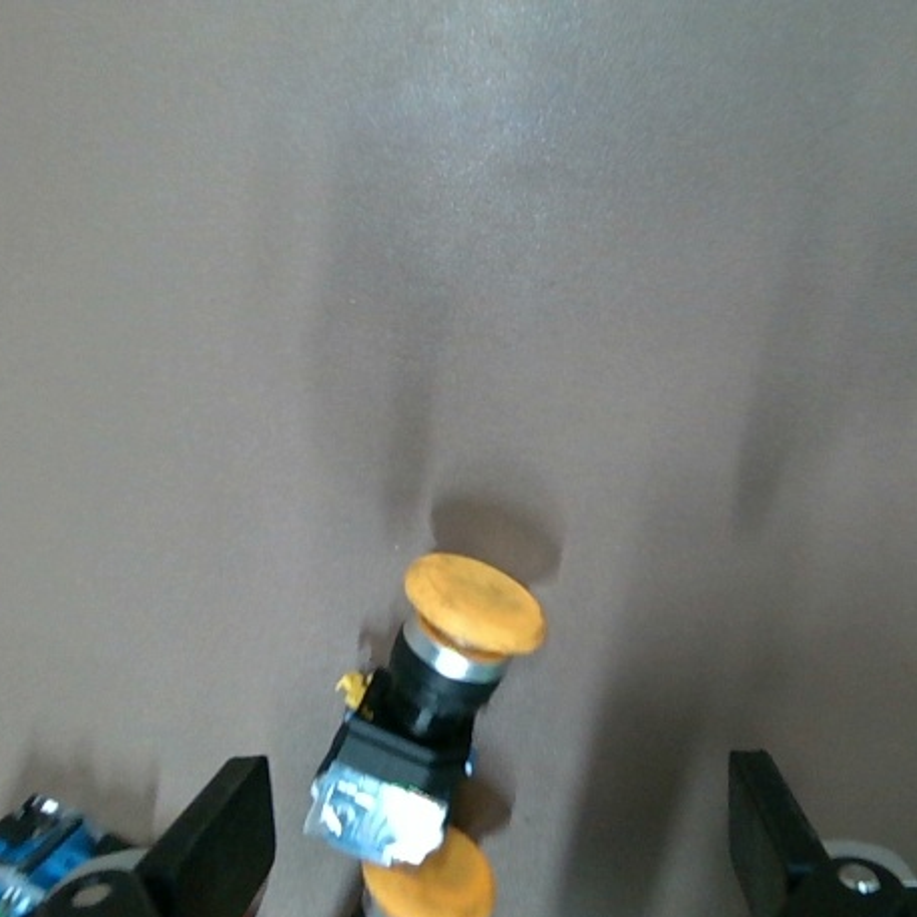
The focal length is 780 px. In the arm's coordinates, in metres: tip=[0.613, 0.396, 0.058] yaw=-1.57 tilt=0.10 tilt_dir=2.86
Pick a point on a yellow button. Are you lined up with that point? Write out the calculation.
Yellow button: at (478, 606)
Going straight down, the gripper lands at: (517, 654)
Offset right in the picture ≈ -0.007 m
Offset up in the picture ≈ 0.025 m
Picture right, in the arm's axes = (cos(yaw), sin(yaw)) = (cos(-1.57), sin(-1.57)) = (0.001, -1.000)
Picture up, in the arm's axes = (-sin(yaw), cos(yaw)) = (1.000, 0.001)
Move = offset right × picture right + offset up × picture up = -0.007 × (0.001, -1.000) + 0.025 × (1.000, 0.001) = (0.025, 0.007) m
New position = tip + move = (0.613, 0.396) + (0.025, 0.007) = (0.638, 0.403) m
Length of the move = √(0.025² + 0.007²) = 0.026 m
Lined up (within 0.02 m)? 0.026 ≥ 0.02, so no
